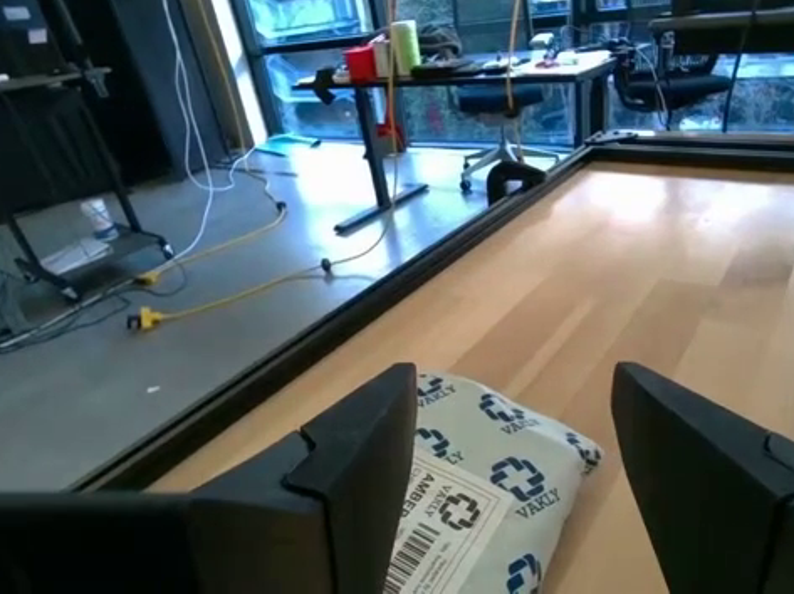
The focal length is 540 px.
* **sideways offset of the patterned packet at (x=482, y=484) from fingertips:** Left by 1 mm.
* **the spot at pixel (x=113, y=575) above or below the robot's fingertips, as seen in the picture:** Below.
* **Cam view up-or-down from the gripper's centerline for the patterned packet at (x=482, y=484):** Down.
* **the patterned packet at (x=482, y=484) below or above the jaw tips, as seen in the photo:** Below.
